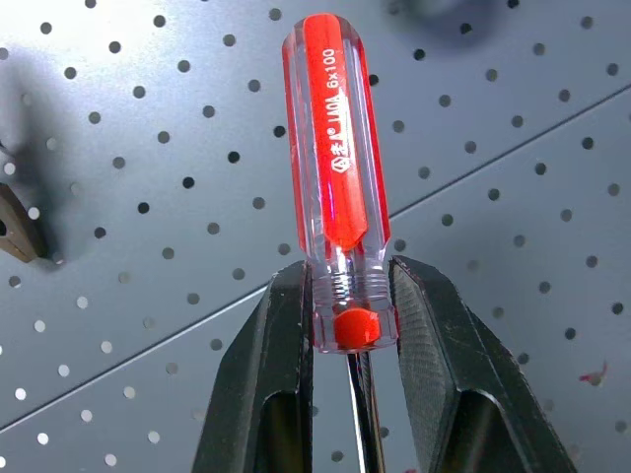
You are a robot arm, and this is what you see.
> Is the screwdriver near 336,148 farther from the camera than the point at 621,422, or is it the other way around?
the point at 621,422
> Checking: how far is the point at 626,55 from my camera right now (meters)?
0.207m
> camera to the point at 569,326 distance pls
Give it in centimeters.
20.9cm
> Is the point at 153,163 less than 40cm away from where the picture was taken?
yes
